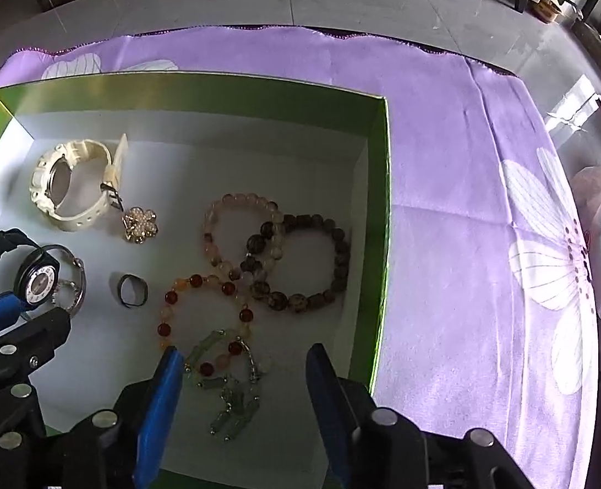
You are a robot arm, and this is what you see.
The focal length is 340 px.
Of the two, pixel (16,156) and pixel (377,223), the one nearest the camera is pixel (377,223).
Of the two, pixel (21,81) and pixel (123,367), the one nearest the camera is pixel (123,367).
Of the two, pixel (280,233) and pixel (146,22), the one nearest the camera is pixel (280,233).
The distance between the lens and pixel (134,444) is 6.2cm.
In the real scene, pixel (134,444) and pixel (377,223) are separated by 13.0cm, point to point.
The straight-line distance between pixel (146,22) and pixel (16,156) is 101.1cm.
